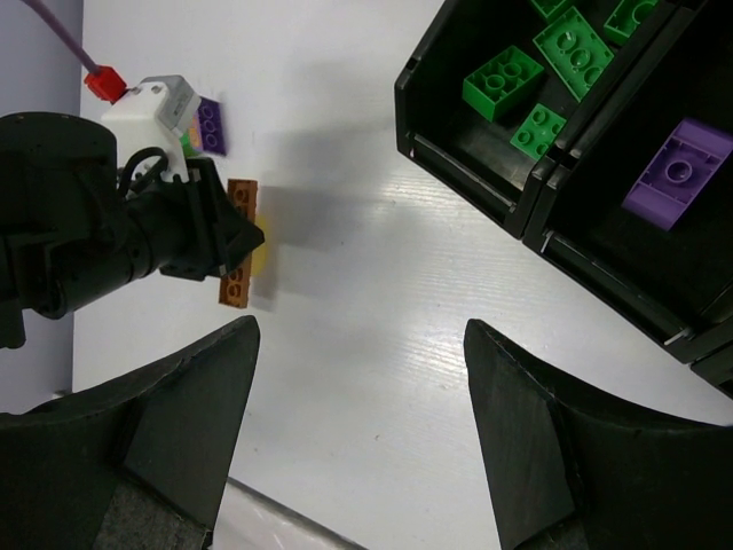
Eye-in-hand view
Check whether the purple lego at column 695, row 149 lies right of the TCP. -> yes
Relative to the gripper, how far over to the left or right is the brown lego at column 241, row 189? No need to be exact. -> 12 cm left
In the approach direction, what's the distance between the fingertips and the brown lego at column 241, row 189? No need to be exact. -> about 25 cm
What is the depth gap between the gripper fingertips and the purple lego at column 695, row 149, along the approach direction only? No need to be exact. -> about 14 cm
